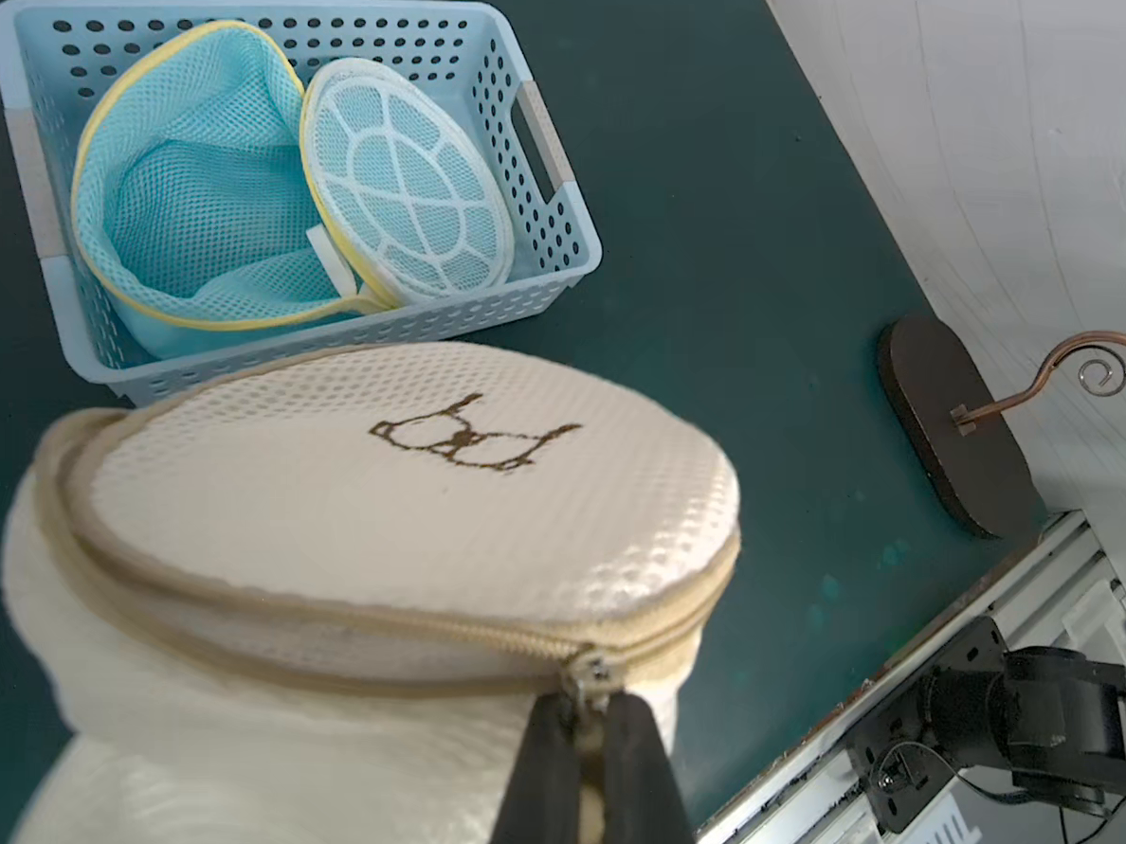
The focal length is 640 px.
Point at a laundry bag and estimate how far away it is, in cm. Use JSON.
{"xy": [196, 211], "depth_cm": 38.8}
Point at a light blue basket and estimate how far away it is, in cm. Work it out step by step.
Location: (63, 42)
Endpoints: (28, 211), (541, 100)
Apparent span = sqrt((541 - 28)^2 + (211 - 100)^2) = 525 px
Actual span: about 29.6 cm
Depth = focal length * actual span / apparent span = 640 * 29.6 / 525 = 36.1 cm
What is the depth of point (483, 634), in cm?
9.8
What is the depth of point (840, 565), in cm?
52.9
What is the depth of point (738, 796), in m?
0.434
